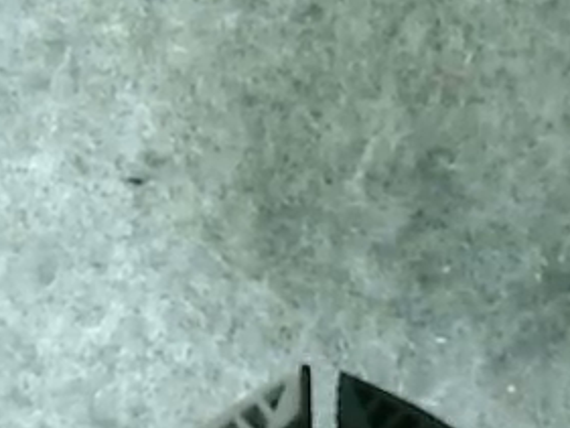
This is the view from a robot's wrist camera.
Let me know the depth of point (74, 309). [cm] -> 14.1 centimetres
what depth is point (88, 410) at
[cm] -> 14.3 centimetres
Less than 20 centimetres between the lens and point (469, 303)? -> yes
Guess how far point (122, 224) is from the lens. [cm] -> 13.6 centimetres
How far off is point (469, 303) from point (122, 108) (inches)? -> 2.2 inches
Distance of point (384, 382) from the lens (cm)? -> 12.9 centimetres
